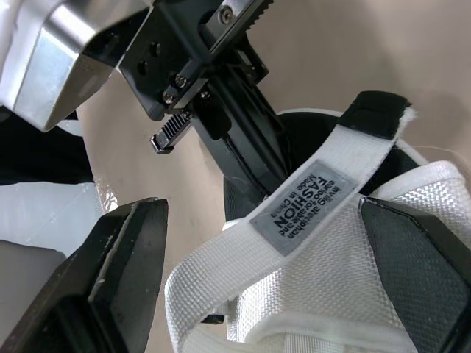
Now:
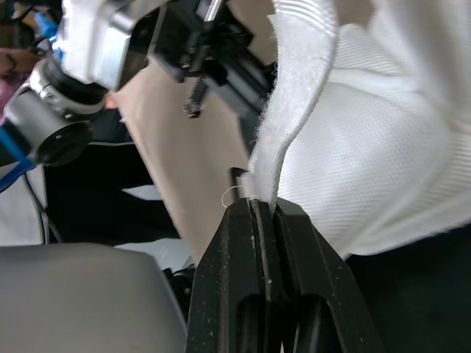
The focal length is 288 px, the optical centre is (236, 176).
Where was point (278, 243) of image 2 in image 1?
on the gripper
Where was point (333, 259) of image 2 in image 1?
on the gripper
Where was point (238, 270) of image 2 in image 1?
on the gripper
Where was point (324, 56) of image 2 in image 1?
moved
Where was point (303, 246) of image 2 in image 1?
on the gripper
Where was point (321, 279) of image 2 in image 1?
on the gripper
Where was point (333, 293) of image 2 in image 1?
on the gripper
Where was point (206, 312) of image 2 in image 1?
on the gripper
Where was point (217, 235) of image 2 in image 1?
on the gripper
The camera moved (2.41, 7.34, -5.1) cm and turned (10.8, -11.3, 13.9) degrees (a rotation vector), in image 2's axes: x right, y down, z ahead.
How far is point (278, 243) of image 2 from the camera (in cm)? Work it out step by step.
In image 1: it moves with the camera, so can't triangulate
Depth ≈ 6.9 cm
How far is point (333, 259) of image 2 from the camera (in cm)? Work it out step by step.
In image 1: it moves with the camera, so can't triangulate
Depth ≈ 6.5 cm
